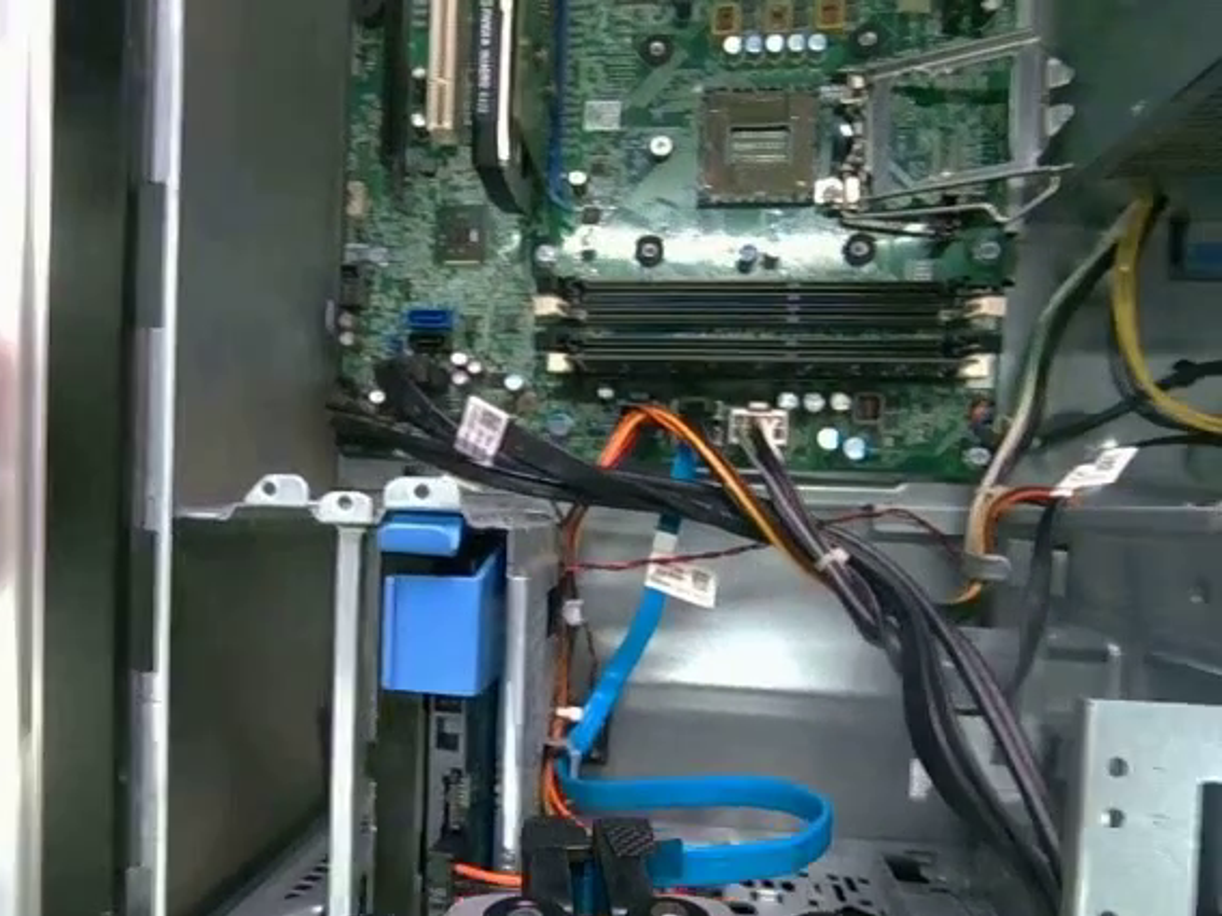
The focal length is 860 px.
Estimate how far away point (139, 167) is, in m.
0.19
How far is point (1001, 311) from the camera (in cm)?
28.5
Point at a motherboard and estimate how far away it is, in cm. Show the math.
Location: (731, 214)
Edge pixels: (348, 240), (1014, 240)
Size in pixels = 1014 - 348 = 666 px
Actual size ≈ 24.7 cm
Distance = focal length * actual size / size in pixels = 860 * 24.7 / 666 = 31.9 cm
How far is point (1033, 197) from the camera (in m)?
0.28
